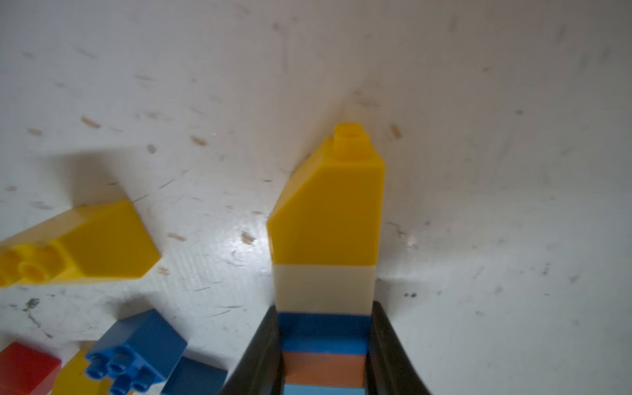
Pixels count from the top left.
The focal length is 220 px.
How far from the camera would you say the point at [222, 144] is? Measure in millimeters. -> 85 mm
How far from the camera would you say the point at [207, 226] is? Measure in millimeters. -> 99 mm
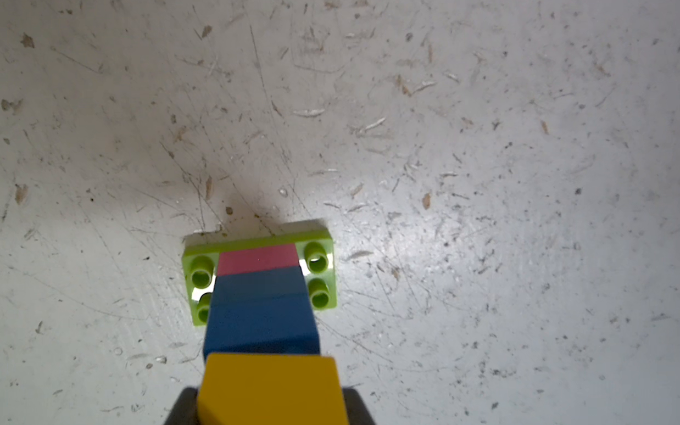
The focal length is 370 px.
How far from the camera would you say the point at [120, 317] is? Measure in millimeters. -> 152 mm
How far from the camera would you say the point at [157, 17] is? Measure in millimeters. -> 122 mm
